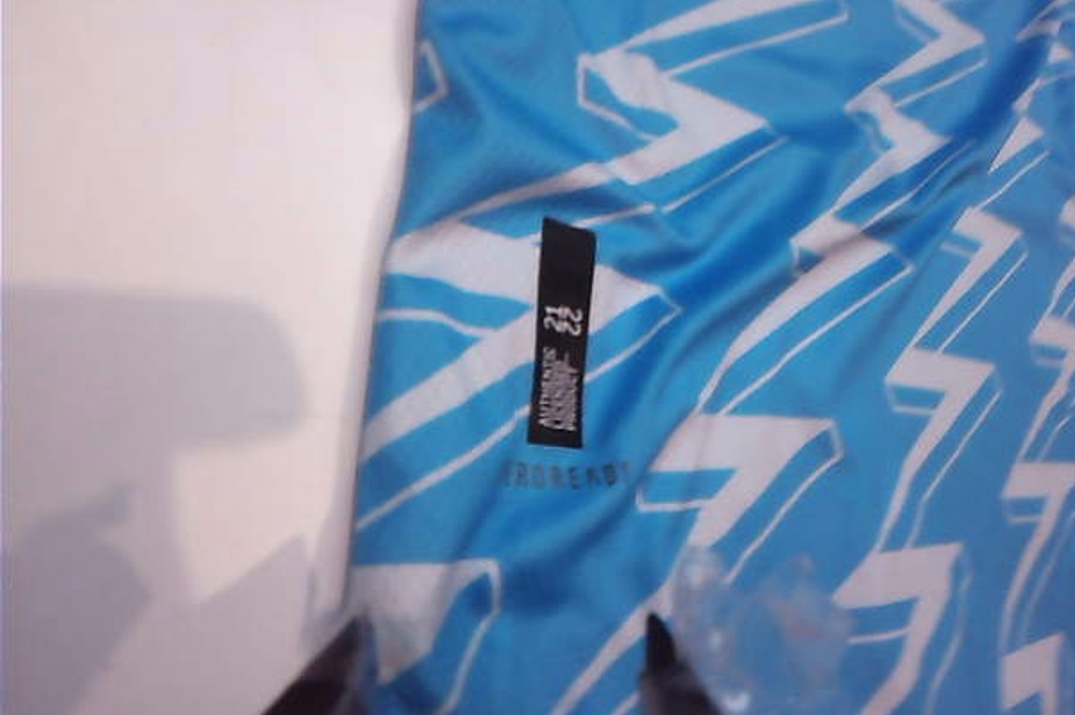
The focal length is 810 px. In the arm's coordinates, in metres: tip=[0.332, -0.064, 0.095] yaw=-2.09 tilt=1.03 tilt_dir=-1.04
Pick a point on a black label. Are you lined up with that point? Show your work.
Black label: at (566, 247)
Where the gripper would land if lowered straight down: (283, 625)
Error right in the picture ≈ 0.053 m
Error up in the picture ≈ 0.088 m
Picture right, in the arm's axes = (cos(yaw), sin(yaw)) = (cos(-2.09), sin(-2.09)) = (-0.496, -0.868)
Picture up, in the arm's axes = (-sin(yaw), cos(yaw)) = (0.868, -0.496)
Move = error right × picture right + error up × picture up = 0.053 × (-0.496, -0.868) + 0.088 × (0.868, -0.496) = (0.050, -0.090) m
New position = tip + move = (0.332, -0.064) + (0.050, -0.090) = (0.382, -0.154) m
Length of the move = √(0.050² + (-0.090)²) = 0.103 m
Lined up (within 0.02 m)? 0.103 ≥ 0.02, so no
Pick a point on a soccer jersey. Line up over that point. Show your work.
Soccer jersey: at (753, 286)
Where the gripper would land if lowered straight down: (283, 625)
Error right in the picture ≈ 0.125 m
Error up in the picture ≈ 0.097 m
Picture right, in the arm's axes = (cos(yaw), sin(yaw)) = (cos(-2.09), sin(-2.09)) = (-0.496, -0.868)
Picture up, in the arm's axes = (-sin(yaw), cos(yaw)) = (0.868, -0.496)
Move = error right × picture right + error up × picture up = 0.125 × (-0.496, -0.868) + 0.097 × (0.868, -0.496) = (0.022, -0.157) m
New position = tip + move = (0.332, -0.064) + (0.022, -0.157) = (0.354, -0.221) m
Length of the move = √(0.022² + (-0.157)²) = 0.159 m
Lined up before moving (within 0.02 m)? 0.159 ≥ 0.02, so no
